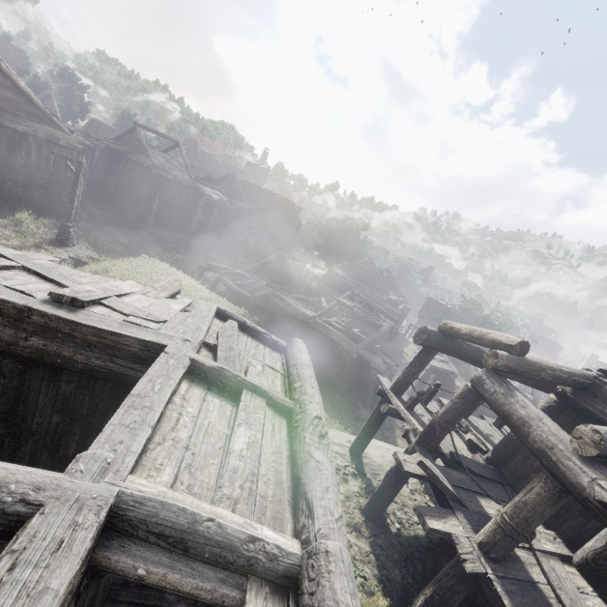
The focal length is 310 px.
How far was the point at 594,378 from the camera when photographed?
6358 millimetres

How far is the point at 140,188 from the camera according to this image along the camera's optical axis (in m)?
31.5

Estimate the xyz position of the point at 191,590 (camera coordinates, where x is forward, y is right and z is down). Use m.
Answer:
(2.38, -0.86, 2.21)

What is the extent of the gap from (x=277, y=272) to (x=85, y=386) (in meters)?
30.2

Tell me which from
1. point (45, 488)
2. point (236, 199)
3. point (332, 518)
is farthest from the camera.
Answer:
point (236, 199)

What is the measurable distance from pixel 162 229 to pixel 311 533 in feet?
117

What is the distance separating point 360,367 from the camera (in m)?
24.9

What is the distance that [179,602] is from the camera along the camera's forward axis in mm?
4400

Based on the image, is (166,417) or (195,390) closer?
(166,417)

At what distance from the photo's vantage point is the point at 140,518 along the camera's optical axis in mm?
2399

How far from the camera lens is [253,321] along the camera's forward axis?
68.1ft

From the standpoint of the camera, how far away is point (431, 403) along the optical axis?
1023 cm

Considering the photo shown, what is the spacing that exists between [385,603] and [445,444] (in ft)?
11.2

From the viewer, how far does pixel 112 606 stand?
4.09 m

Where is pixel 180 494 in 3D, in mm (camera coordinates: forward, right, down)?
(2671, -1063, 1648)

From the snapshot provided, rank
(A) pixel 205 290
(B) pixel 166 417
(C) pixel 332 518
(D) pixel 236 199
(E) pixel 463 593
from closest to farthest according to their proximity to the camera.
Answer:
(C) pixel 332 518, (B) pixel 166 417, (E) pixel 463 593, (A) pixel 205 290, (D) pixel 236 199

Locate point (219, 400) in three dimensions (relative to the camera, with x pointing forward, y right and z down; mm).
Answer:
(4277, -1154, 1343)

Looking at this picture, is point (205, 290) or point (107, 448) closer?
point (107, 448)

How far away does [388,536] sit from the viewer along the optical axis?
749cm

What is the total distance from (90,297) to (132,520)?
3524 millimetres

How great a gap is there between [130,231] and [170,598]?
32.7 meters

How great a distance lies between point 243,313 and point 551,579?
1727 cm

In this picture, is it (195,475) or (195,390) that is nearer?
(195,475)
